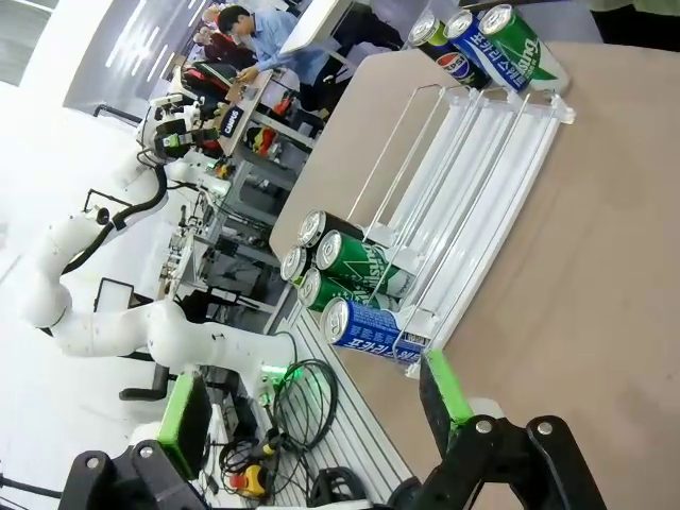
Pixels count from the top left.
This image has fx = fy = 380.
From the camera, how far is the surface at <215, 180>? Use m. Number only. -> 2.57
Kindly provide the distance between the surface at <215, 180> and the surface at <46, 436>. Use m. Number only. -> 2.40
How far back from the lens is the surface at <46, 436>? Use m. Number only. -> 2.12
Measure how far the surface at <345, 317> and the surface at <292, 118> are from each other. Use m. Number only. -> 3.40
